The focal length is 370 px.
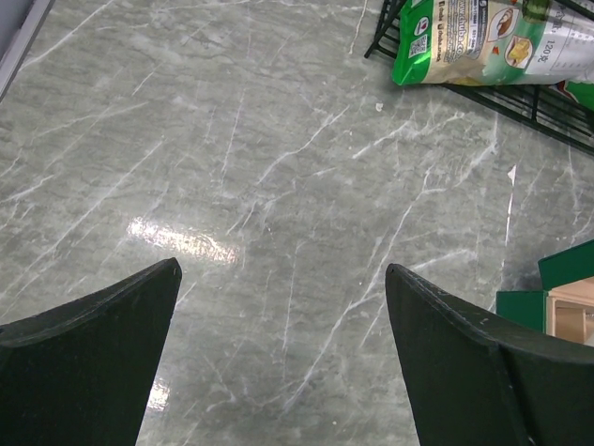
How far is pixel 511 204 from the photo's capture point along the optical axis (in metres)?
0.415

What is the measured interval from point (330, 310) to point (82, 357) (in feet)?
0.900

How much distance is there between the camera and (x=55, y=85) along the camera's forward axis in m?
0.319

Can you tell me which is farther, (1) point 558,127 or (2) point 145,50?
(1) point 558,127

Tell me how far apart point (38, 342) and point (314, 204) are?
0.297m

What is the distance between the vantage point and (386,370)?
0.343 meters

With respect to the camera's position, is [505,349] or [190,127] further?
[190,127]

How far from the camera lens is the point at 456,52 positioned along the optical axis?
0.335m

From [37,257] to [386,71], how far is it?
38.2 centimetres

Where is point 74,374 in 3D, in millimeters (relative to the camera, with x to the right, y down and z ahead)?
(-49, 34, 80)

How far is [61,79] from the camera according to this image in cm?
32.1

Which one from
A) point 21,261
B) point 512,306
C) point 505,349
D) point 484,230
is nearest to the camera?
point 505,349

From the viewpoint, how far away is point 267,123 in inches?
14.19

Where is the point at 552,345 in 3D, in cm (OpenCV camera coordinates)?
(4.8, 2.3, 6.9)

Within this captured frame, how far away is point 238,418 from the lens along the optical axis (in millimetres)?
304

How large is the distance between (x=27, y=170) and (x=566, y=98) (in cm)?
59.5

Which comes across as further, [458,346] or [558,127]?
[558,127]

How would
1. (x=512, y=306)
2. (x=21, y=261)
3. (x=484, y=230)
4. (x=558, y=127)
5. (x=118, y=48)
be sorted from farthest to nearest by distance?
(x=558, y=127) → (x=484, y=230) → (x=512, y=306) → (x=118, y=48) → (x=21, y=261)

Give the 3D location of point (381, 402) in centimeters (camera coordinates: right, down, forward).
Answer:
(7.8, 16.5, 33.6)

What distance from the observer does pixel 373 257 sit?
36.1cm

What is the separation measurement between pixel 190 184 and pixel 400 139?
22.3 centimetres

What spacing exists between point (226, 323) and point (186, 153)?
157 millimetres

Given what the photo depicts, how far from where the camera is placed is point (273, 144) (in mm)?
358
